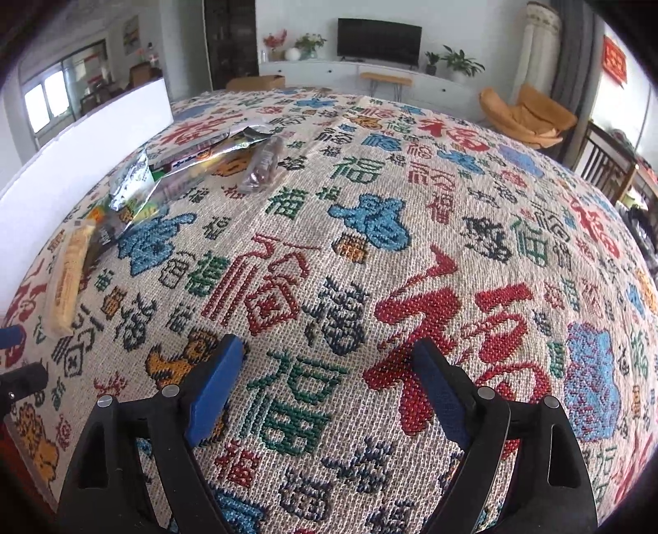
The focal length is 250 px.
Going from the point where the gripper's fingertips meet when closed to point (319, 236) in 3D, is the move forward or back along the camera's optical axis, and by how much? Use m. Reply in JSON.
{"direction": "forward", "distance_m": 0.035}

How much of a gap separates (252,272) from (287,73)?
3066mm

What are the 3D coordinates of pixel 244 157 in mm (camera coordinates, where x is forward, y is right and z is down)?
(239, -86, -121)

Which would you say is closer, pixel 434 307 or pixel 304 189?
pixel 434 307

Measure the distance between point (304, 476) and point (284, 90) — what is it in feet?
2.085

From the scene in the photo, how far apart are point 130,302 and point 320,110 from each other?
1.211 feet

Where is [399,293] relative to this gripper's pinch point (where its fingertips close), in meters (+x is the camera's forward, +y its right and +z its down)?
(0.010, 0.040, -0.024)

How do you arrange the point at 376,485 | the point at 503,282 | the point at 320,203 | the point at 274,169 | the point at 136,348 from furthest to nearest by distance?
the point at 274,169
the point at 320,203
the point at 503,282
the point at 136,348
the point at 376,485

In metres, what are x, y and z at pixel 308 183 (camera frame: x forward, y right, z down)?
(0.204, -0.015, -0.075)

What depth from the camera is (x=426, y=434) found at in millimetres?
91

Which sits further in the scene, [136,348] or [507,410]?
[136,348]

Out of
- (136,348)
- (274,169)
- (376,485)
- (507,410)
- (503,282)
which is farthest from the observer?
(274,169)

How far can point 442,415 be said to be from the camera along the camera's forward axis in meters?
0.076

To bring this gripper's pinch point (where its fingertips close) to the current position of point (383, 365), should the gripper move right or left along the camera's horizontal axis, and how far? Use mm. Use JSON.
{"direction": "right", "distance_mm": 27}

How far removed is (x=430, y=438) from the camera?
90 millimetres

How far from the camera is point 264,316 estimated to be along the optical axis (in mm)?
128

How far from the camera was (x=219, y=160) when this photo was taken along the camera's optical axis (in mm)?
204

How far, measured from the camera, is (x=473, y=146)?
294mm

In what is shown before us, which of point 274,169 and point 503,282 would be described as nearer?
point 503,282

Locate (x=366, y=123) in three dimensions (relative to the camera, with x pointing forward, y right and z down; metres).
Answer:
(0.307, 0.056, -0.206)

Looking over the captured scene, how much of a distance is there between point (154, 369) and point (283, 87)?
3.072 m

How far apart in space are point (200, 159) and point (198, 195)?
0.107 ft

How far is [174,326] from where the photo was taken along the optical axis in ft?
0.397

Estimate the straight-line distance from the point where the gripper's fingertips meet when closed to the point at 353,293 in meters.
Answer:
0.030

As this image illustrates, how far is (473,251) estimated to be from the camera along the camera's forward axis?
16.1 cm

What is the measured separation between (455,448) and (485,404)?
0.047m
